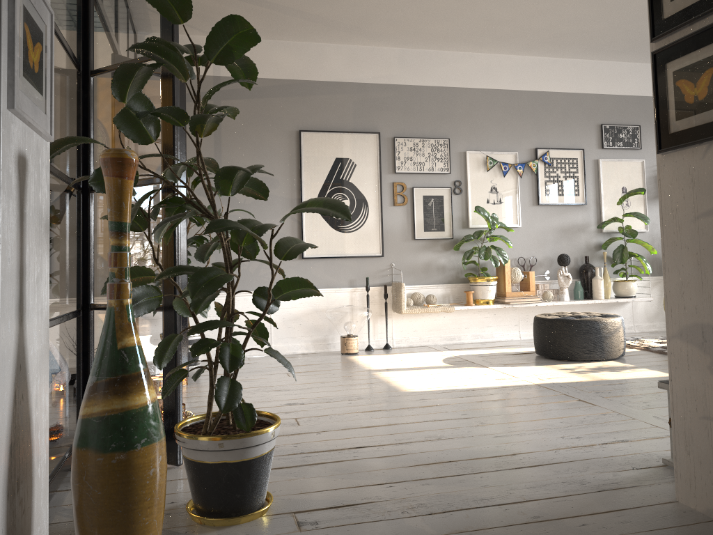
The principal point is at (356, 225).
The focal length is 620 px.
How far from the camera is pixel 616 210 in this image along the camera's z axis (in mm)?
6732

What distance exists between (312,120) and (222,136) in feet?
2.89

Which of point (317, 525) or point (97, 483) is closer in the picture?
point (97, 483)

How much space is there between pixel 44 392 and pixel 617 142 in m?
6.51

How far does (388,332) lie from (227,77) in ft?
9.48

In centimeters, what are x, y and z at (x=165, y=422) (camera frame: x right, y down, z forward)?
(-80, 83, 259)

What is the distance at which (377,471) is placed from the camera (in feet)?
8.06

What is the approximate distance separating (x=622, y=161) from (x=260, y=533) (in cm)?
608

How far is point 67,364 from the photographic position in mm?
2596

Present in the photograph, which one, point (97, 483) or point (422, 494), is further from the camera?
point (422, 494)

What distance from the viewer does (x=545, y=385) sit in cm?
401

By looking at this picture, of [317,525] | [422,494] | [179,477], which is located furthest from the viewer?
[179,477]

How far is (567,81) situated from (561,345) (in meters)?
3.16

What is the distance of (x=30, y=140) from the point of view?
1.49 m

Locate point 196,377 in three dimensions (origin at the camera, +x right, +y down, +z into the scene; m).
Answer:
(-0.57, 0.54, 2.20)

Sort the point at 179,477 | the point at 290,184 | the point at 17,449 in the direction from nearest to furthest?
the point at 17,449, the point at 179,477, the point at 290,184

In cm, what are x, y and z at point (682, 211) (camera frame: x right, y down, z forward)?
(108, -5, 204)

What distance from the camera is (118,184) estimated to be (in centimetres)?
149

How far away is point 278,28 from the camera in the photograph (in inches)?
223

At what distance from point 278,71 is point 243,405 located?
4442 millimetres

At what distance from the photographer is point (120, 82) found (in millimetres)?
2140

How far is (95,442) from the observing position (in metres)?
1.38

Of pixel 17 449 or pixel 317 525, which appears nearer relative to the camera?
pixel 17 449
